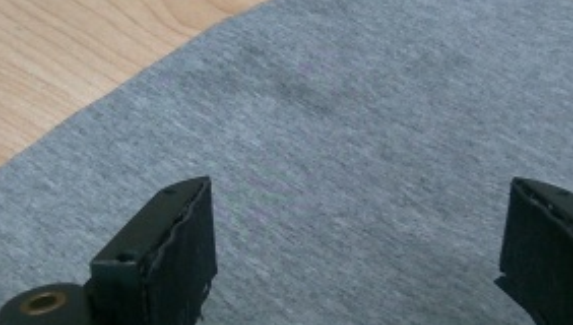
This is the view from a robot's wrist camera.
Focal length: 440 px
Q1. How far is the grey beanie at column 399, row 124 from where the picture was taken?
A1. 14.5 cm

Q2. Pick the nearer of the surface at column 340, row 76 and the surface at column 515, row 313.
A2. the surface at column 515, row 313

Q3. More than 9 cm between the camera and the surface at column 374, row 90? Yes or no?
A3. yes

